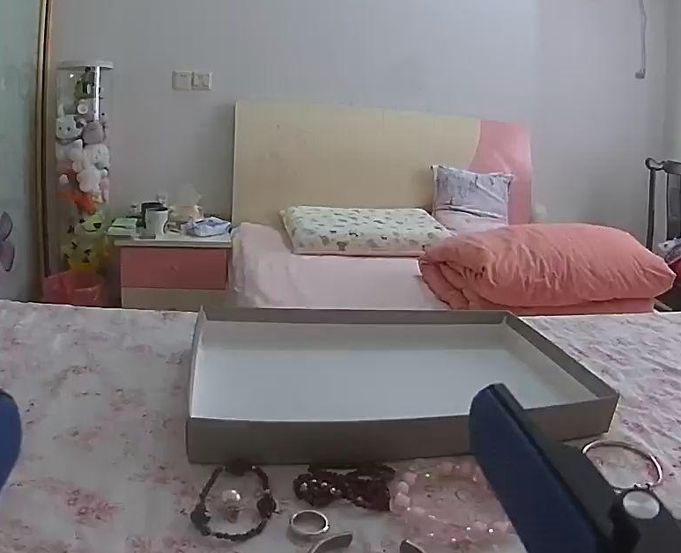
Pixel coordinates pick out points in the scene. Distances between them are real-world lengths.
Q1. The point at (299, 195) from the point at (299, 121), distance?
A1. I get 0.33 meters.

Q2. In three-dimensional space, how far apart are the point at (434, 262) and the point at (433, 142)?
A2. They're about 0.91 meters apart.

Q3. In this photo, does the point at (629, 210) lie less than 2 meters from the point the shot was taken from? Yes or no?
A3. no

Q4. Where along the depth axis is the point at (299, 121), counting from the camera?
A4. 2.34 meters or so.

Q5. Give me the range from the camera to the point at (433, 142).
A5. It's roughly 2.50 meters from the lens.

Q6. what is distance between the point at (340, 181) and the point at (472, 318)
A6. It comes to 1.93 meters.

